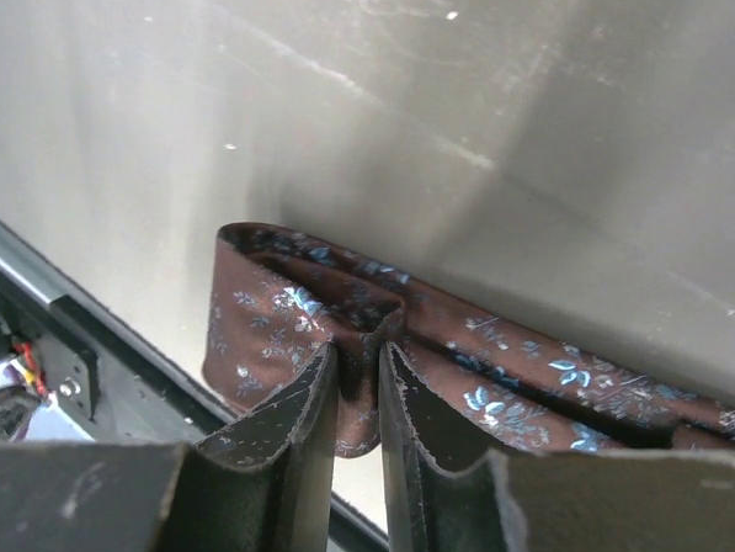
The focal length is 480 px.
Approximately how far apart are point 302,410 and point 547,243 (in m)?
0.082

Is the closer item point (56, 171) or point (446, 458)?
point (446, 458)

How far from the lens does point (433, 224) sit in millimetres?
147

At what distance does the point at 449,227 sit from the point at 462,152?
2.3 cm

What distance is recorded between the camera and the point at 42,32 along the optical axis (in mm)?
204

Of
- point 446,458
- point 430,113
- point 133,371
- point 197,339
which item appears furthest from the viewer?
point 133,371

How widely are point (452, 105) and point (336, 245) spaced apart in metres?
0.063

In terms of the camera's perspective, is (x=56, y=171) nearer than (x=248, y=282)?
No

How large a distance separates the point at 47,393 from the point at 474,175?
15.31 inches

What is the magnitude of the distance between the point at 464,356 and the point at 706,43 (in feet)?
0.332

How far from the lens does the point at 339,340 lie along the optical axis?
0.447 feet

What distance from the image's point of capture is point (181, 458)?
0.032 meters

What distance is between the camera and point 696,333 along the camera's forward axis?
0.122 m

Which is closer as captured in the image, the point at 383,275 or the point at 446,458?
the point at 446,458

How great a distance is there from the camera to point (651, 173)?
0.368ft

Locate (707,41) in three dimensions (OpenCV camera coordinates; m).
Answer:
(0.069, -0.048, 0.098)

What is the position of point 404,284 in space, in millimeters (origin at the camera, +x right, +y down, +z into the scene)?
(12, 3, 157)

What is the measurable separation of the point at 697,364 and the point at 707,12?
0.272ft

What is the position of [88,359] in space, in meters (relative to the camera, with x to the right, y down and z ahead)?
(-0.182, 0.054, 0.312)

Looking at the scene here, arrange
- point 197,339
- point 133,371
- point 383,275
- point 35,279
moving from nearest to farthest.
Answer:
point 383,275, point 197,339, point 133,371, point 35,279

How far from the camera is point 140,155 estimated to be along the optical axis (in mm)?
205

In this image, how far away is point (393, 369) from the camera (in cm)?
11.7

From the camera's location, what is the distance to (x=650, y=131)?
10.9 centimetres
